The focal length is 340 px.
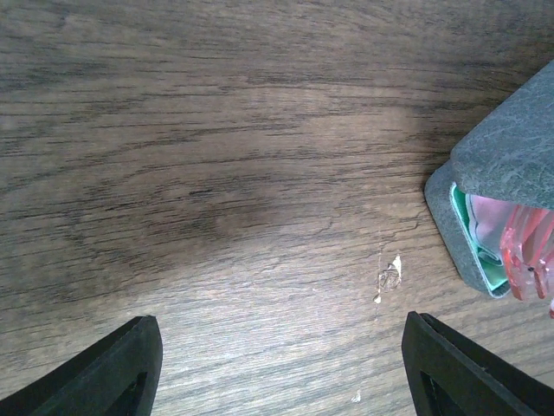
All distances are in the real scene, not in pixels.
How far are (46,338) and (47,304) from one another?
0.01m

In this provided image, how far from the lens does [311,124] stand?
0.423ft

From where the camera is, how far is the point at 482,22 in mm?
152

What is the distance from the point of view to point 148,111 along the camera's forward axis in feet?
0.35

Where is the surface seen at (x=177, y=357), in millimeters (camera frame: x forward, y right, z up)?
(123, -37, -53)

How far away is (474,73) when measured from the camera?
0.506 ft

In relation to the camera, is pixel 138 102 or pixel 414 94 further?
pixel 414 94

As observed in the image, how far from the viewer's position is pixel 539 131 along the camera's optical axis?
0.11 metres

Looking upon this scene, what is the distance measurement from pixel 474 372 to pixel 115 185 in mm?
106

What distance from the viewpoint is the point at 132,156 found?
0.11m

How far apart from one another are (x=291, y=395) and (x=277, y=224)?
0.07 meters

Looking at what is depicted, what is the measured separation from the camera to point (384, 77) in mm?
138

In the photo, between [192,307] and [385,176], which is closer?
[192,307]

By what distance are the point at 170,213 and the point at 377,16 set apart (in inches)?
4.31

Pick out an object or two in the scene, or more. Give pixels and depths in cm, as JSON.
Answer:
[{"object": "table", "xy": [216, 174], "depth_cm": 11.9}]

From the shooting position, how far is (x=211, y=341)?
0.415ft

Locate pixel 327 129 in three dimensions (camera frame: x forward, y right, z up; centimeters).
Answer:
(13.2, 1.8, 3.2)

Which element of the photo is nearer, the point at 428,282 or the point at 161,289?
the point at 161,289
